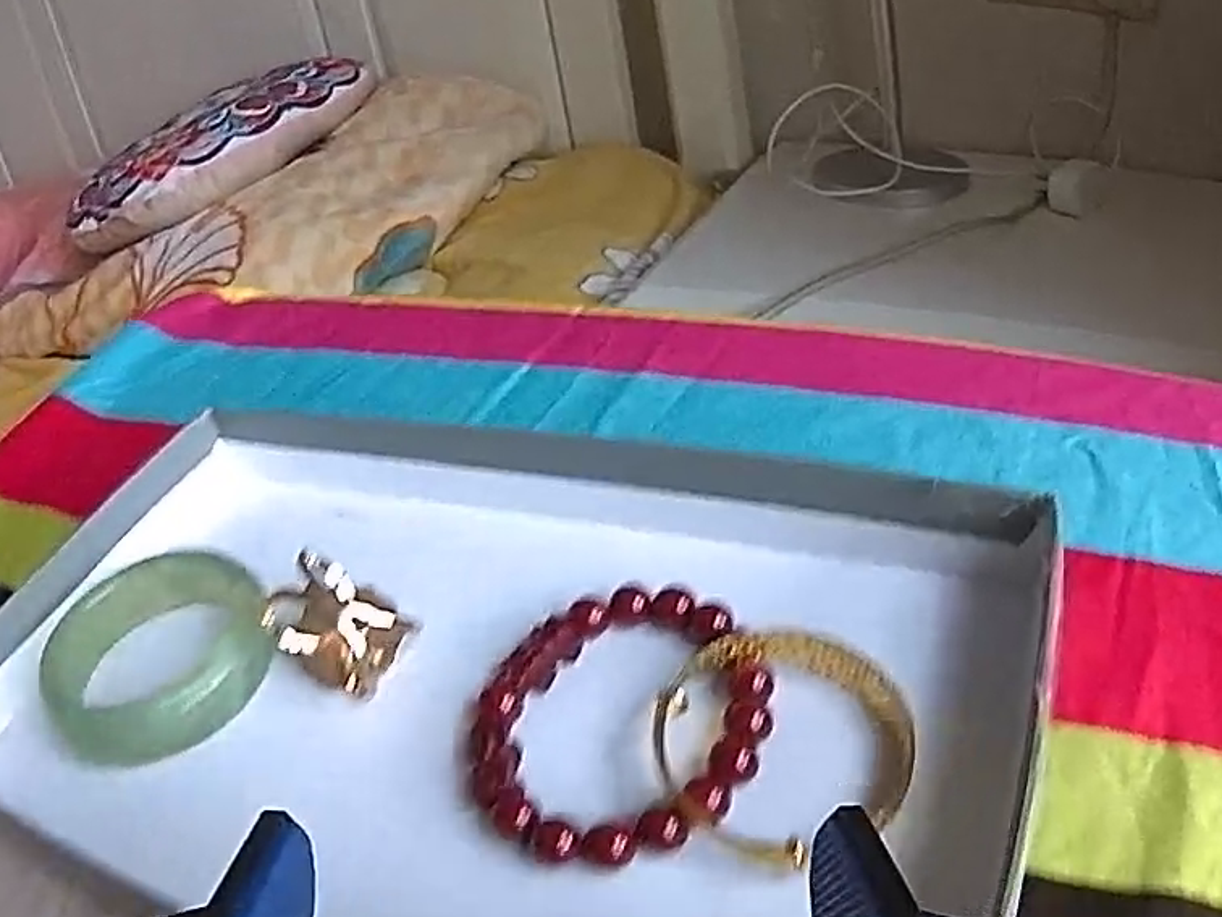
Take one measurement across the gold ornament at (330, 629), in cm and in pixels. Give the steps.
Real size ≈ 2.9 cm
Edges: (301, 669), (363, 587)
Size in the image = √((363 - 301)² + (669 - 587)²) = 103 px
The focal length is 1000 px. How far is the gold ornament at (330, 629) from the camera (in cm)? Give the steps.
Distance = focal length × real size / size in the image = 1000 × 2.9 / 103 = 28.2 cm
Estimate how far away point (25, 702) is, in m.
0.290
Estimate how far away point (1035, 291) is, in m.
0.652
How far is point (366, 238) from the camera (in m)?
0.863
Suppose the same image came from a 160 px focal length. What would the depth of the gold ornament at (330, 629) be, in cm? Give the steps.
Distance = focal length × real size / size in the image = 160 × 2.9 / 103 = 4.5 cm
